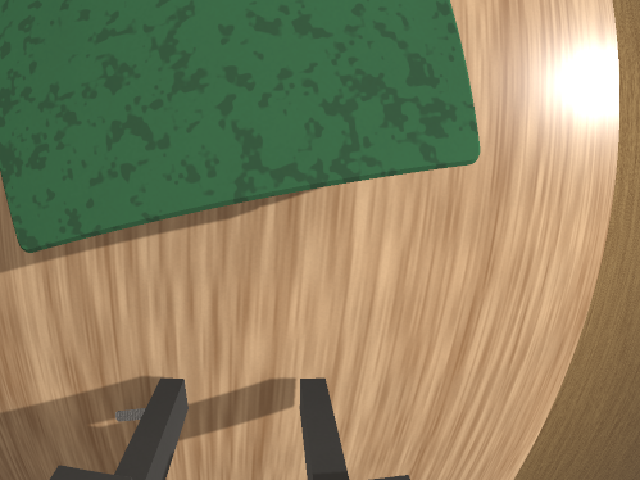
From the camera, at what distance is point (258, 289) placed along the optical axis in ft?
0.34

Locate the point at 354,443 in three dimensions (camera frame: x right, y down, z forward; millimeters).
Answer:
(15, 74, 123)

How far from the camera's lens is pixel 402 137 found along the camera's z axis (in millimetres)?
66

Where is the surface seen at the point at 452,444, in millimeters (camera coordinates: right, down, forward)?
(57, 82, 131)

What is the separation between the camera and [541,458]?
3.814 feet

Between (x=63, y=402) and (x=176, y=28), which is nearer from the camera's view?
(x=176, y=28)

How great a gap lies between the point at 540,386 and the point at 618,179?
120.7cm

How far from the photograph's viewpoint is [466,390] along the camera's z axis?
0.12 metres

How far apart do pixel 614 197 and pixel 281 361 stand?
4.200 feet

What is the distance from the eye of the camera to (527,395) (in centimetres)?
13.1

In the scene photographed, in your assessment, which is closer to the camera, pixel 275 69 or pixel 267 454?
pixel 275 69

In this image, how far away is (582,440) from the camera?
1191mm

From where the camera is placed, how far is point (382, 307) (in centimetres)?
11.2

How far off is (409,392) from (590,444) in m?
1.85

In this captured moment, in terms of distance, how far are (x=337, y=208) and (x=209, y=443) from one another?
93 millimetres

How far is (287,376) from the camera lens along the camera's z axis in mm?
113

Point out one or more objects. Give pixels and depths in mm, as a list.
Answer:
- sponge [216, 84]: 60 mm
- bolt [130, 415]: 104 mm
